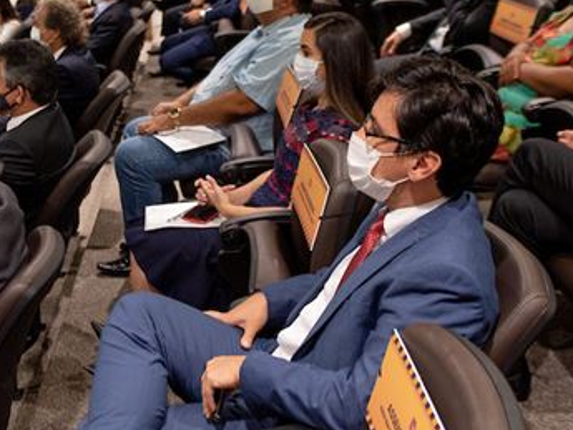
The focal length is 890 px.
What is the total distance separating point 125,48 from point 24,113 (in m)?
1.65

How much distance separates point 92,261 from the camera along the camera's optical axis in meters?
3.80

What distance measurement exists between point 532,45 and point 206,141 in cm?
137

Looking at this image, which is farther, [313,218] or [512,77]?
[512,77]

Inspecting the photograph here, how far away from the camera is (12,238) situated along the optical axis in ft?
6.92

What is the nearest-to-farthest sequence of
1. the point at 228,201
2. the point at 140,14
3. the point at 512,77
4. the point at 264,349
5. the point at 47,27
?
the point at 264,349 → the point at 228,201 → the point at 512,77 → the point at 47,27 → the point at 140,14

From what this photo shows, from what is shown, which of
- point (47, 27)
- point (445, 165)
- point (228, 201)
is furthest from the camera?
point (47, 27)

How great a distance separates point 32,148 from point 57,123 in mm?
165

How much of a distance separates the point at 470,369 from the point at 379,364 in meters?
0.34

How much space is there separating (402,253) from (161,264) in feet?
4.48

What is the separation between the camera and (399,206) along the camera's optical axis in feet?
5.75

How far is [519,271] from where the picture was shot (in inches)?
63.9

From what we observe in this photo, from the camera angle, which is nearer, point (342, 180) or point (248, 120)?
point (342, 180)

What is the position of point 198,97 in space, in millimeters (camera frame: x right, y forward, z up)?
(-401, 3984, 536)

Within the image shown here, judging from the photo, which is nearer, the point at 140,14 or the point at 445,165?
the point at 445,165

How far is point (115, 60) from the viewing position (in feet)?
15.5

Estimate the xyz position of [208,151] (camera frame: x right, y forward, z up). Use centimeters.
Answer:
(-32, 356, 26)

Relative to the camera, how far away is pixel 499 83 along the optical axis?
3560mm

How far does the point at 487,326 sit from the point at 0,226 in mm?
1173

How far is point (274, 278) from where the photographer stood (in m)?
2.37

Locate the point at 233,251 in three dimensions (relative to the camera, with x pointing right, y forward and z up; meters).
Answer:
(-0.16, 2.57, -0.10)

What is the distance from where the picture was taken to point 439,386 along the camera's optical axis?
1.13 meters

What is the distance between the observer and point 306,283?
2084mm
